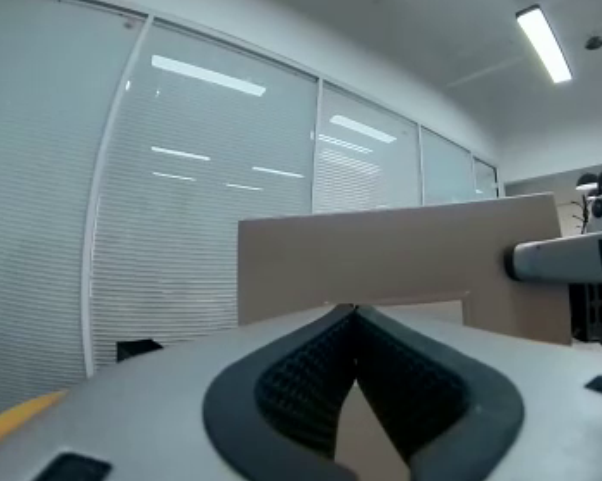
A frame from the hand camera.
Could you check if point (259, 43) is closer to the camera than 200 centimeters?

yes

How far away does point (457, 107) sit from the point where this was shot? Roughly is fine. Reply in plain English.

Around 253 centimeters.

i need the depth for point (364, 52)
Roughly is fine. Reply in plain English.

Point (364, 52) sits about 177 centimeters away.

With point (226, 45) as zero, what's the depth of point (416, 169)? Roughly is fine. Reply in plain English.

by 80 centimeters

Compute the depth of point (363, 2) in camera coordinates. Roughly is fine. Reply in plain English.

Approximately 175 centimeters.

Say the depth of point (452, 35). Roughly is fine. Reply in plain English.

Point (452, 35) sits about 200 centimeters away.

